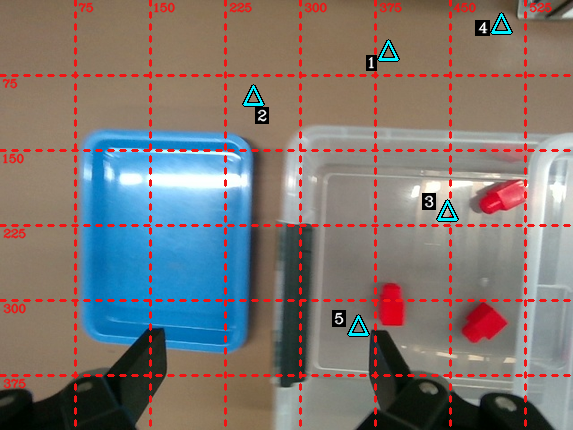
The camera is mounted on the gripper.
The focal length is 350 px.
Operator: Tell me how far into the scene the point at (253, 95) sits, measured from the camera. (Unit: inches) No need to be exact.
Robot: approx. 21 inches
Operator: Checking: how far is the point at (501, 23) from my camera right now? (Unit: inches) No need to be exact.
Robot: approx. 19 inches
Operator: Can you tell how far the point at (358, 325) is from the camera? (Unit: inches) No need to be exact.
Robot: approx. 21 inches
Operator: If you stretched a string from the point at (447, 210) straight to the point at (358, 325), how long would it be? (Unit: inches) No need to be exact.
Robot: approx. 9 inches
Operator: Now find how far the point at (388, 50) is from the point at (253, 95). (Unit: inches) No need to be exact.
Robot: approx. 8 inches
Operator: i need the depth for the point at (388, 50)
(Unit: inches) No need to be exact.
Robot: approx. 20 inches
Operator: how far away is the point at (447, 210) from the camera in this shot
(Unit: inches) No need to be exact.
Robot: approx. 20 inches
